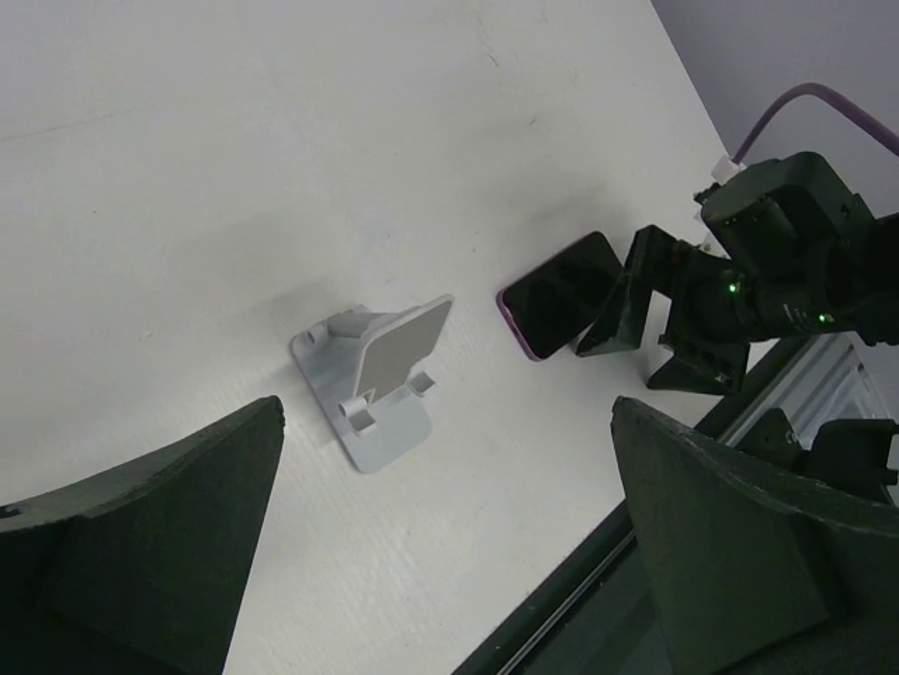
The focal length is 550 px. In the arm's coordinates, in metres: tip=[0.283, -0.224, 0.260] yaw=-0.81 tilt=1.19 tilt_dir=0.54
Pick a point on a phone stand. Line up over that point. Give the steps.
Phone stand: pixel (360, 357)
Where the gripper would land: (268, 454)
Error right in the picture ≈ 0.024 m
Error up in the picture ≈ 0.046 m
Picture right, in the arm's axes = (cos(yaw), sin(yaw)) = (cos(-0.81), sin(-0.81)) = (0.689, -0.724)
Picture up, in the arm's axes = (-sin(yaw), cos(yaw)) = (0.724, 0.689)
Move = error right · picture right + error up · picture up = 0.024 · (0.689, -0.724) + 0.046 · (0.724, 0.689) = (0.050, 0.014) m
Target = tip + move = (0.283, -0.224) + (0.050, 0.014) = (0.333, -0.210) m
Distance to move = √(0.050² + 0.014²) = 0.052 m
Lined up to begin with (within 0.02 m)? 0.052 ≥ 0.02, so no
